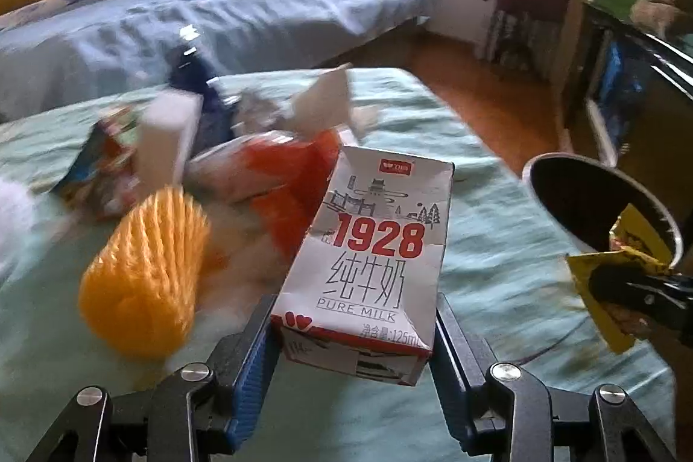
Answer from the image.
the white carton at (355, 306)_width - 4 cm
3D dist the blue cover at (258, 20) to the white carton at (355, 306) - 79 cm
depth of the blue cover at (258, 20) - 73 cm
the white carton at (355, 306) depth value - 10 cm
